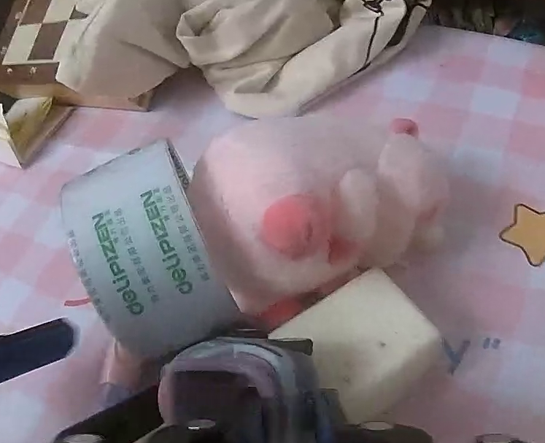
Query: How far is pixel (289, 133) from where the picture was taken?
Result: 19.9 centimeters from the camera.
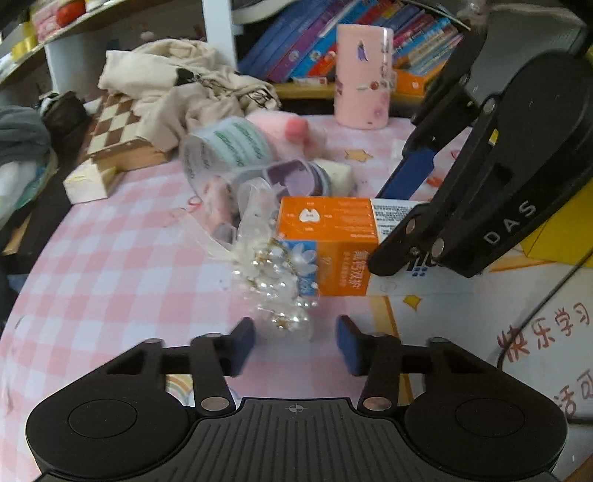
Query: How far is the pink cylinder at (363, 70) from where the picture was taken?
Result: 31.3 centimeters from the camera.
